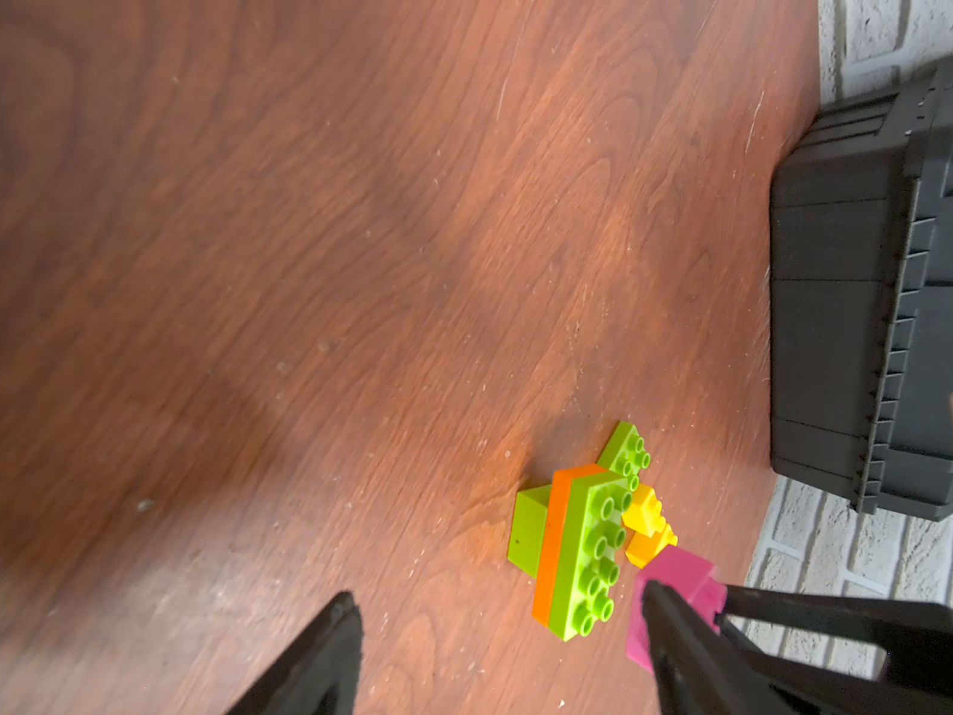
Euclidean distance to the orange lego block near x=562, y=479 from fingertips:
3.1 in.
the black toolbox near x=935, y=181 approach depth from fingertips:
9.8 in.
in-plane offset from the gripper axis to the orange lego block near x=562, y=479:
Right 0.9 in and down 1.1 in.
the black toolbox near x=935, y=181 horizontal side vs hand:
Right.
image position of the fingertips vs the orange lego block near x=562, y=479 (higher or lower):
Lower.
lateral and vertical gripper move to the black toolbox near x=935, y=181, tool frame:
Right 11.9 in and up 2.8 in.
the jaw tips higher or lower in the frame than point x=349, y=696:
Higher.
